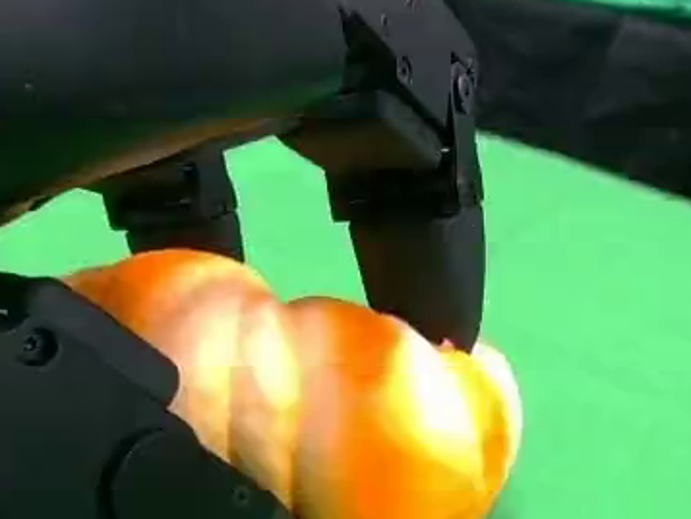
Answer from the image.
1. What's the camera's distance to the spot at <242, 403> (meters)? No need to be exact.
0.12 meters
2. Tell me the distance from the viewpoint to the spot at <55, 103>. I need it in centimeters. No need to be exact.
6 centimeters
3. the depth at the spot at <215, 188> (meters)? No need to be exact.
0.16 meters
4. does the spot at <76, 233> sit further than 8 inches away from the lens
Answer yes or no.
yes
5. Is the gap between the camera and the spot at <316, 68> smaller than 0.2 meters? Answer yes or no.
yes
